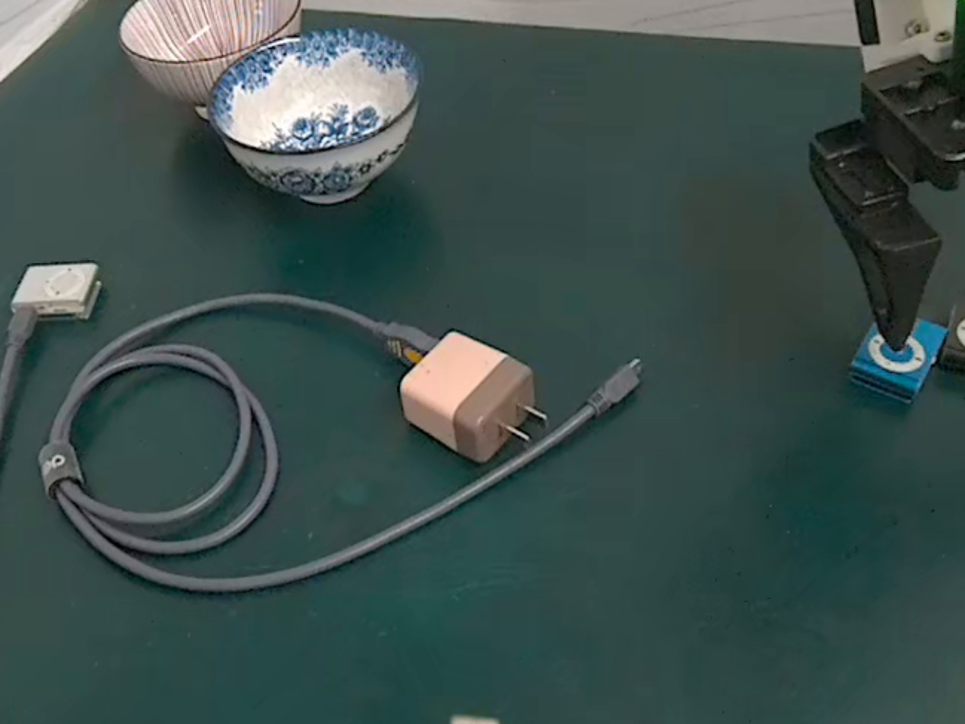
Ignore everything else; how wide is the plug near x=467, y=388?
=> About 0.051 m
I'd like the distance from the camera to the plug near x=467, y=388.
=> About 0.423 m
